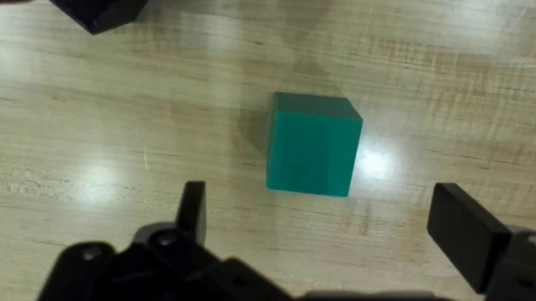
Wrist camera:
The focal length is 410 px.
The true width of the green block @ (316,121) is 4.5 cm.
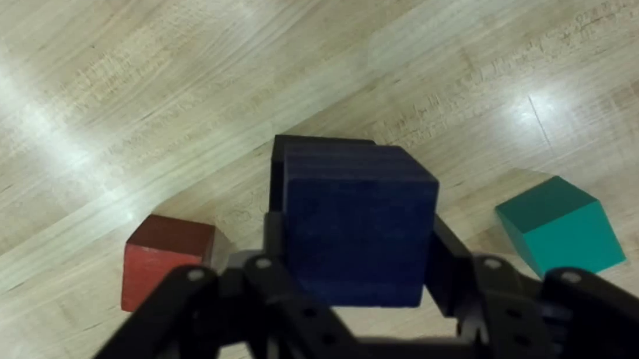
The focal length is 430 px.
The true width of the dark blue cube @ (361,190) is 5.2 cm.
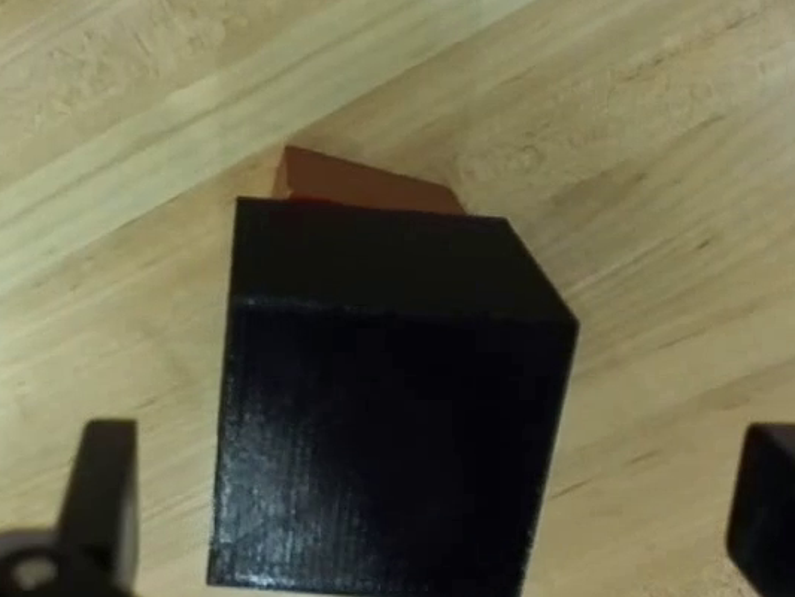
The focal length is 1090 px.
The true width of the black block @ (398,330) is 6.6 cm.
